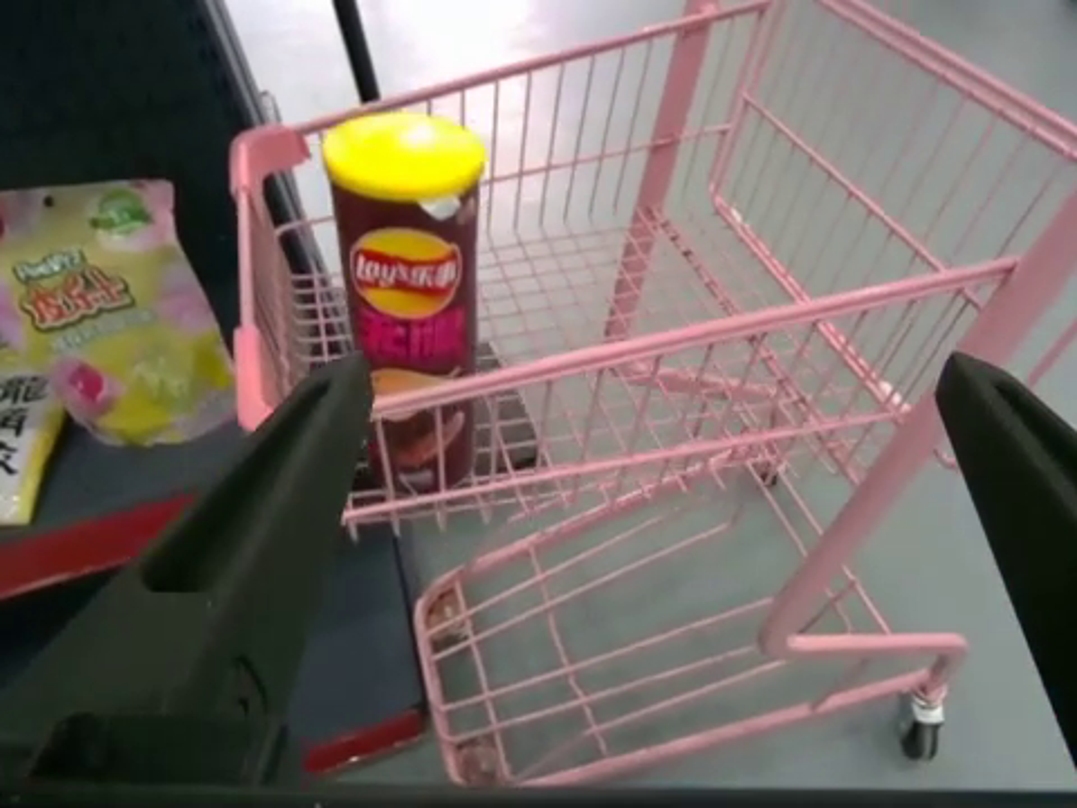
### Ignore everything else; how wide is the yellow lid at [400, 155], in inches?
2.6 inches.

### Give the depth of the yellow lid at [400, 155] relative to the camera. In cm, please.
30.1 centimeters.

